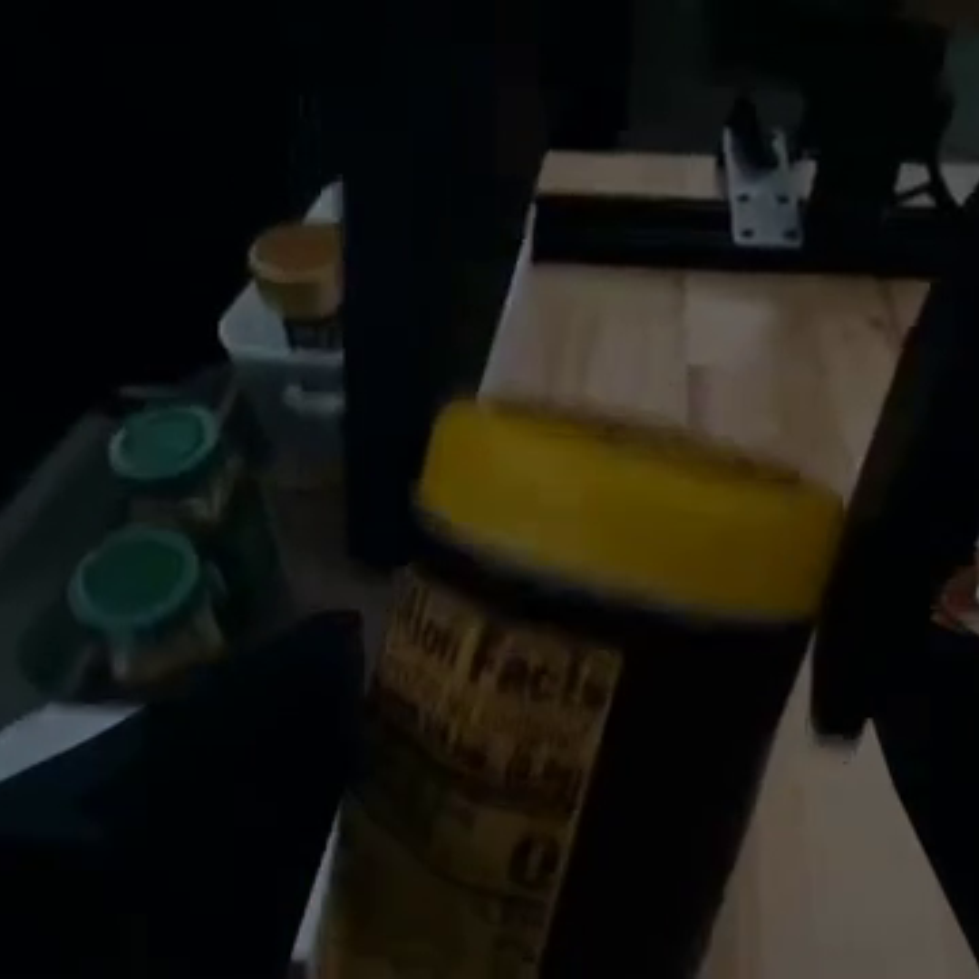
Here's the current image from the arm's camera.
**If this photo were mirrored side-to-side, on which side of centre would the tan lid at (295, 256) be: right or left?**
right

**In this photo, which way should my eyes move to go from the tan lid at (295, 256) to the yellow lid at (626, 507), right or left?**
right

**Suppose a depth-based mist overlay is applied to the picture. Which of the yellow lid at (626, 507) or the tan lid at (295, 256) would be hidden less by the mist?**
the yellow lid

